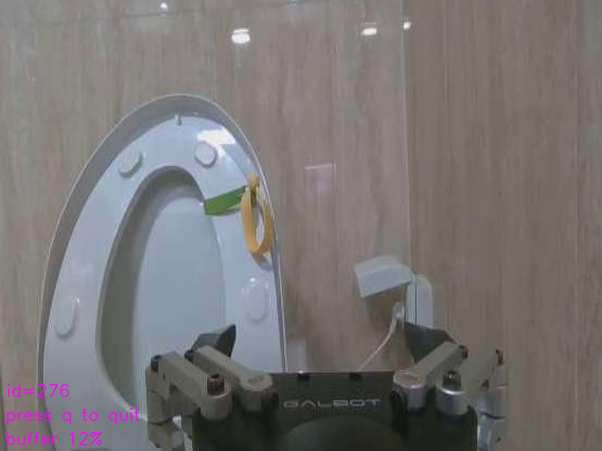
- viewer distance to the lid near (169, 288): 611 mm
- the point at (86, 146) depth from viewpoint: 874 mm
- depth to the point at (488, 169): 505 mm
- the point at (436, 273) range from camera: 708 mm
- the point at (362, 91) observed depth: 864 mm
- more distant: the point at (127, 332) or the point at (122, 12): the point at (122, 12)
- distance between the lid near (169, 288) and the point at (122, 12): 588 mm
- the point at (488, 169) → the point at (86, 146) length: 894 mm
